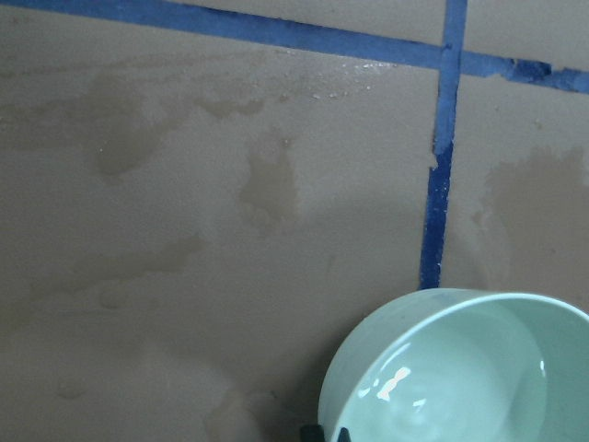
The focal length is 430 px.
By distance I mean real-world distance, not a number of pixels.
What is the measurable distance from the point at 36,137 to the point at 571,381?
0.23m

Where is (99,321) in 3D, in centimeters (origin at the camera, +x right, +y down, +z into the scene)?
(-7.3, 3.7, 15.9)

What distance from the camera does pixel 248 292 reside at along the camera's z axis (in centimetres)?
17.0

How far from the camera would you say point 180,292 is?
0.540 feet

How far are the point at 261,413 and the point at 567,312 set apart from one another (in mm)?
127

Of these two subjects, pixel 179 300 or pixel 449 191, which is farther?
pixel 449 191

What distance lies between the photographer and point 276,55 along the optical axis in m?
0.16

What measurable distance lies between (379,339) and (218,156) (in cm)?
9.1

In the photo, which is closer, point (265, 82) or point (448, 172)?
point (265, 82)

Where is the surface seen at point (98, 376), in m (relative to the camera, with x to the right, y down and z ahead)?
(-0.074, 0.057, 0.161)

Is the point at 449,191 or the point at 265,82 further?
the point at 449,191

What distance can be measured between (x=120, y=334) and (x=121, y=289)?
1.7 cm

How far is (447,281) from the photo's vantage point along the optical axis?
0.622 ft

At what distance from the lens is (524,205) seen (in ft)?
0.64

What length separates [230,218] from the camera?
0.545 feet

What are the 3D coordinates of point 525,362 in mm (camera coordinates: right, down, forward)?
(101, 61, 187)

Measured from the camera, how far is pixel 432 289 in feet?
0.58

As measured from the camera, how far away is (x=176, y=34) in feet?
0.51

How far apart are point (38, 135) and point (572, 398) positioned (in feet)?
0.77

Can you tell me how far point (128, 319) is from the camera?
0.529ft

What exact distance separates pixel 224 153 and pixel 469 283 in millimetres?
122
